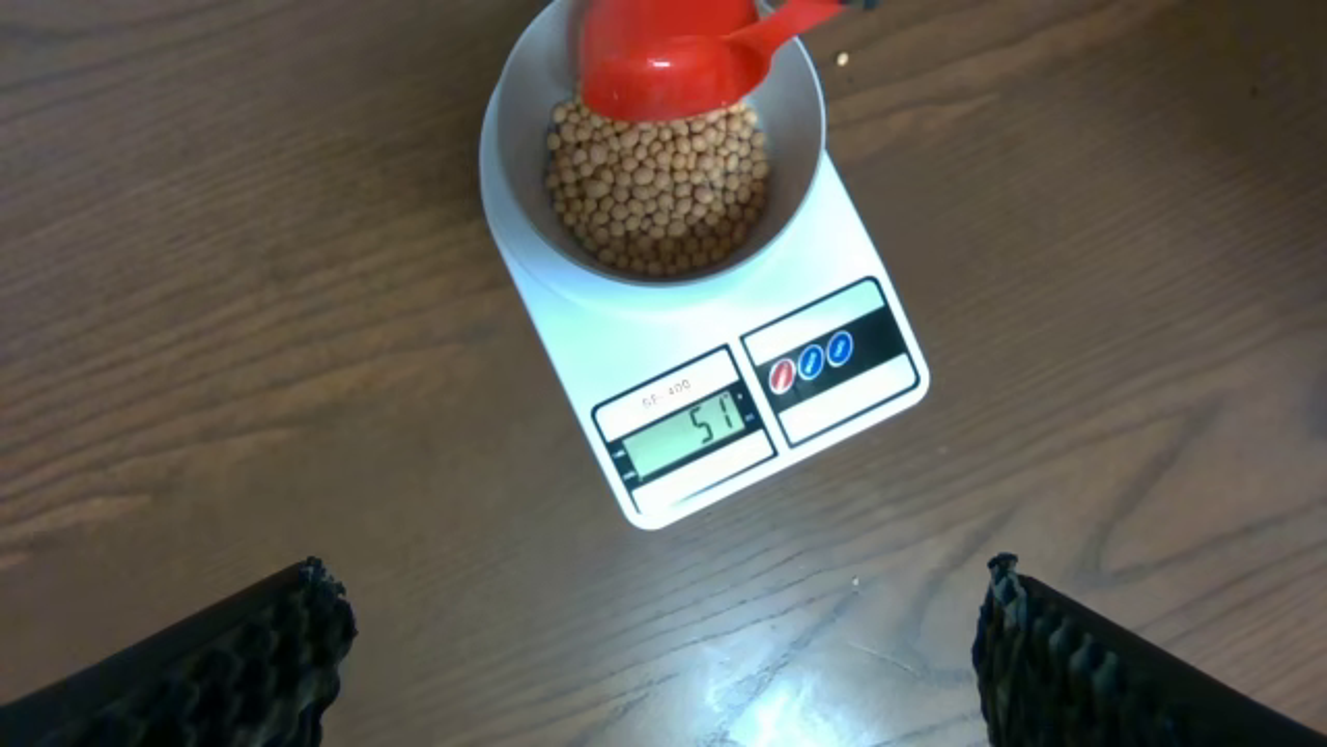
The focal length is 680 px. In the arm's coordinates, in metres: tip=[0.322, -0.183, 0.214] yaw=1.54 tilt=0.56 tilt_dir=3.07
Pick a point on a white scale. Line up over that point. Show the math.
White scale: pixel (620, 341)
Where the gripper would land: (653, 499)
Gap right in the image ≈ -0.015 m
Gap up in the image ≈ 0.068 m
Image right, in the arm's axes = (cos(yaw), sin(yaw)) = (cos(1.54), sin(1.54)) = (0.031, 1.000)
Image up, in the arm's axes = (-sin(yaw), cos(yaw)) = (-1.000, 0.031)
Move = gap right × image right + gap up × image up = -0.015 × (0.031, 1.000) + 0.068 × (-1.000, 0.031) = (-0.068, -0.013) m
Target = tip + move = (0.322, -0.183) + (-0.068, -0.013) = (0.254, -0.196) m
Distance to move = √((-0.068)² + (-0.013)²) = 0.069 m
Lined up already (within 0.02 m)? 0.069 ≥ 0.02, so no
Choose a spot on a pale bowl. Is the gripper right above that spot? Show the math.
Pale bowl: pixel (515, 169)
Where the gripper would land: (653, 499)
Gap right in the image ≈ -0.054 m
Gap up in the image ≈ 0.123 m
Image right, in the arm's axes = (cos(yaw), sin(yaw)) = (cos(1.54), sin(1.54)) = (0.031, 1.000)
Image up, in the arm's axes = (-sin(yaw), cos(yaw)) = (-1.000, 0.031)
Move = gap right × image right + gap up × image up = -0.054 × (0.031, 1.000) + 0.123 × (-1.000, 0.031) = (-0.125, -0.050) m
Target = tip + move = (0.322, -0.183) + (-0.125, -0.050) = (0.197, -0.233) m
Distance to move = √((-0.125)² + (-0.050)²) = 0.135 m
Lined up (within 0.02 m)? 0.135 ≥ 0.02, so no
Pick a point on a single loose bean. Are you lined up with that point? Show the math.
Single loose bean: pixel (844, 59)
Where the gripper would land: (653, 499)
Gap right in the image ≈ 0.091 m
Gap up in the image ≈ 0.212 m
Image right, in the arm's axes = (cos(yaw), sin(yaw)) = (cos(1.54), sin(1.54)) = (0.031, 1.000)
Image up, in the arm's axes = (-sin(yaw), cos(yaw)) = (-1.000, 0.031)
Move = gap right × image right + gap up × image up = 0.091 × (0.031, 1.000) + 0.212 × (-1.000, 0.031) = (-0.209, 0.098) m
Target = tip + move = (0.322, -0.183) + (-0.209, 0.098) = (0.113, -0.085) m
Distance to move = √((-0.209)² + 0.098²) = 0.231 m
Lined up (within 0.02 m)? 0.231 ≥ 0.02, so no
